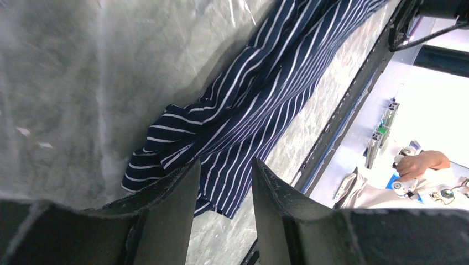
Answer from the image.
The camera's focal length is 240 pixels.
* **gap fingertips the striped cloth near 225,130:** 0.8 in
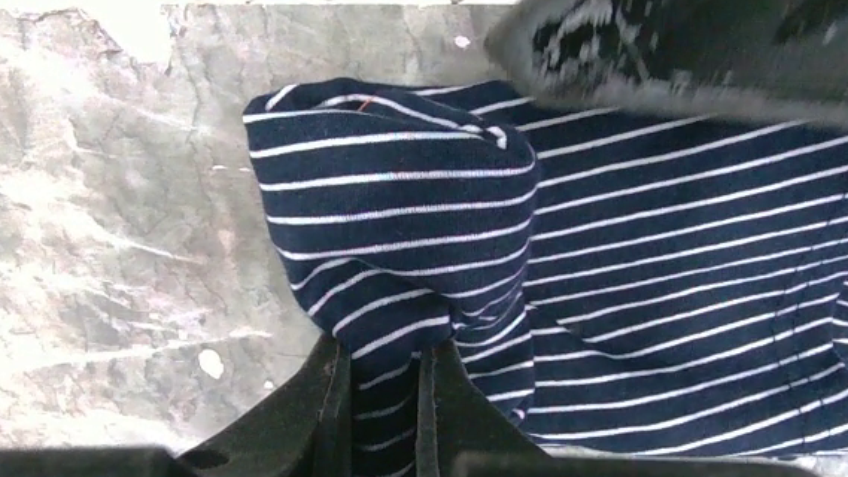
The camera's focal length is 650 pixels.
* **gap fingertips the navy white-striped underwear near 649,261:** 2.5 in
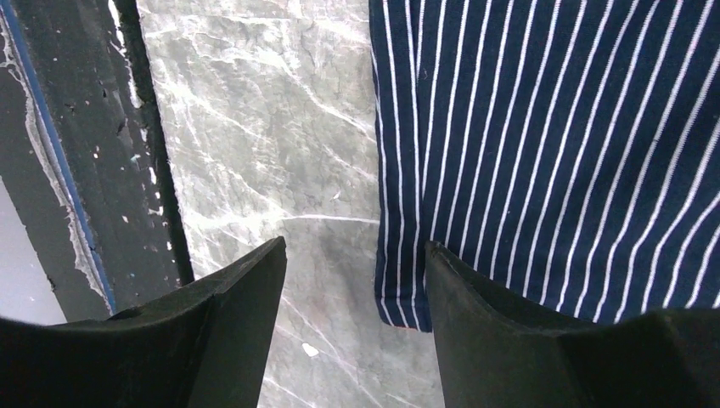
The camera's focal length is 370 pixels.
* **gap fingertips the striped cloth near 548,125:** 3.3 in
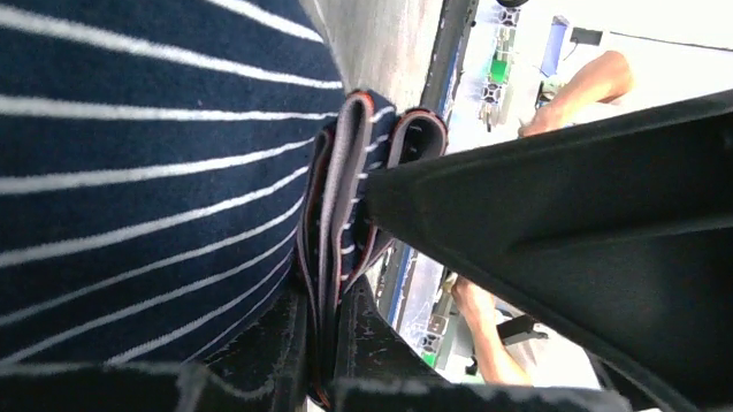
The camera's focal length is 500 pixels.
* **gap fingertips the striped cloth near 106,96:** 3.7 in
